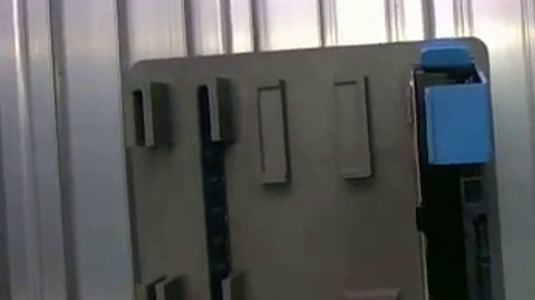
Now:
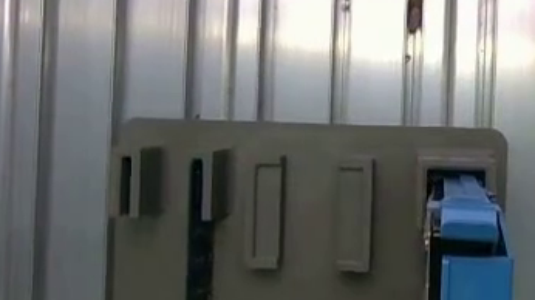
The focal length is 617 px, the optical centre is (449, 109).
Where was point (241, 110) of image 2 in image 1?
[239, 45]
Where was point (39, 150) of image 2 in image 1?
[55, 101]
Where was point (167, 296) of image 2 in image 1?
[187, 221]
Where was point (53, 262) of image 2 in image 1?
[78, 203]
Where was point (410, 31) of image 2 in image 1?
out of view
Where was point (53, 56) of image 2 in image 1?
[60, 13]
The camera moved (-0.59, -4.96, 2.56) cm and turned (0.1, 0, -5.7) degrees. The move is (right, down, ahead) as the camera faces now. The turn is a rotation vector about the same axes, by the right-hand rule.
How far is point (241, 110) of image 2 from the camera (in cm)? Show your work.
Match in image 1: (239, 45)
Lens distortion: small
Corrected for the turn = (239, 45) rotated by (-0.1, 0, 5.7) degrees = (246, 26)
Parallax in y = 26 − 110 = -84 px
Pixels from centre = 26 − 109 = -83 px
Depth = (focal length × move down − pixels from centre × move ahead) ÷ parallax = (617 × (-4.96) − (-83) × 2.56) ÷ (-84) = (-3060.32 − (-212.48)) ÷ (-84) = -2847.84 ÷ (-84) = 33.9 cm
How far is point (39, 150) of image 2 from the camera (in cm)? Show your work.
Match in image 1: (55, 101)
Lens distortion: too large to triangulate
Depth by eye ≈ 33.4 cm
